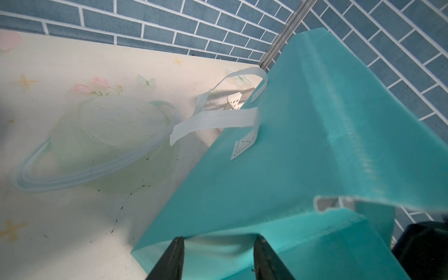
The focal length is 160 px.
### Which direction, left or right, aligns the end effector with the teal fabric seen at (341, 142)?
right

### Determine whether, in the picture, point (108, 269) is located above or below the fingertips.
below

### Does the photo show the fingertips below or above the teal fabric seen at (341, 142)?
below

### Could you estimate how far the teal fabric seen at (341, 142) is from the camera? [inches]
2.5

